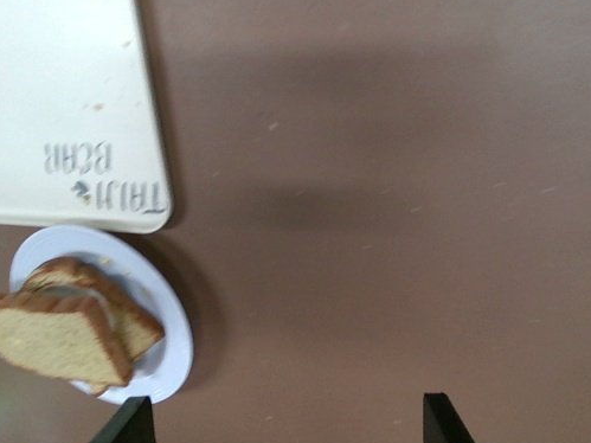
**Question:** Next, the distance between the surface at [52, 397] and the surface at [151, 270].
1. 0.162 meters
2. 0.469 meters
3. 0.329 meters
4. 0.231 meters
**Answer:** 3.

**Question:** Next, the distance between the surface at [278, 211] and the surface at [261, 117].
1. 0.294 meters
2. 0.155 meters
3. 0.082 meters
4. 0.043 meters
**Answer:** 3.

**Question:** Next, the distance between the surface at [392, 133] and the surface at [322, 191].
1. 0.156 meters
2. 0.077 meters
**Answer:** 2.

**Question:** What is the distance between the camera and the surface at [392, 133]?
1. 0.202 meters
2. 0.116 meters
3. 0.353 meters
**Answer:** 3.

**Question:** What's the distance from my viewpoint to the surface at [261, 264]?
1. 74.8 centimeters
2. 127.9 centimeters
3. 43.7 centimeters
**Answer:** 3.

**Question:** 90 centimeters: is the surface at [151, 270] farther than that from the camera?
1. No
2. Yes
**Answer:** 1.

